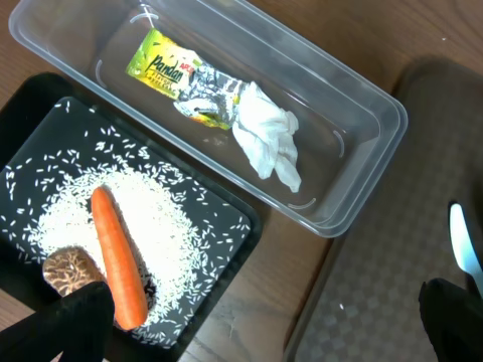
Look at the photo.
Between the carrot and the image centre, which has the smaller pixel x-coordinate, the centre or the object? the object
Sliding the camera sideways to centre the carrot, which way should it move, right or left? left
